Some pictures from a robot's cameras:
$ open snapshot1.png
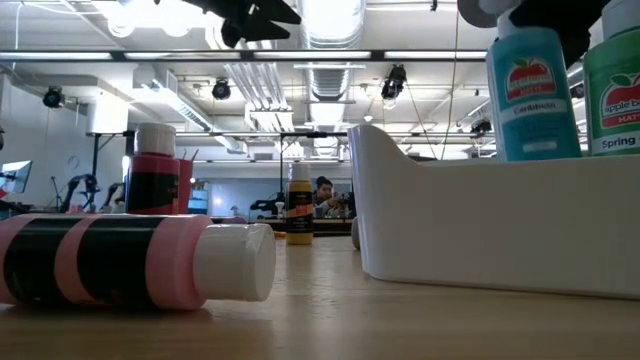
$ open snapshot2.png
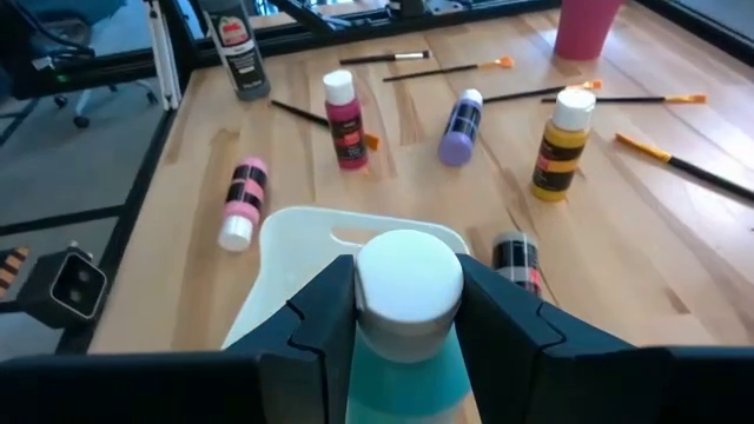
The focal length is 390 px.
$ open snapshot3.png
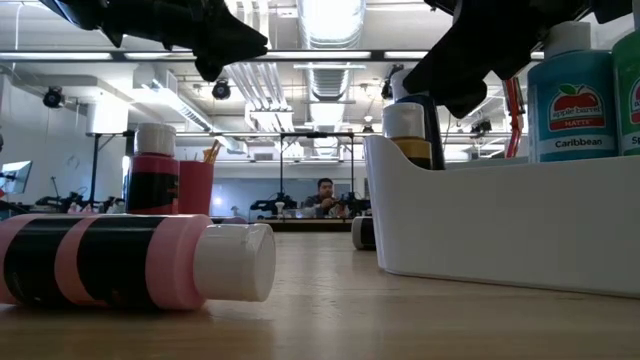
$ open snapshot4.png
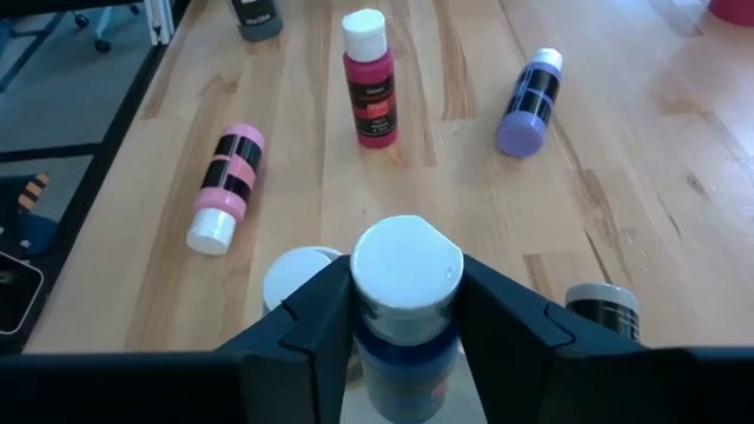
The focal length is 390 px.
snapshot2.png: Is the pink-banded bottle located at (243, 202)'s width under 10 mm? No
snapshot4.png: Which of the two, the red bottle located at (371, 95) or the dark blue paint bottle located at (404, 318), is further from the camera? The more distant is the red bottle.
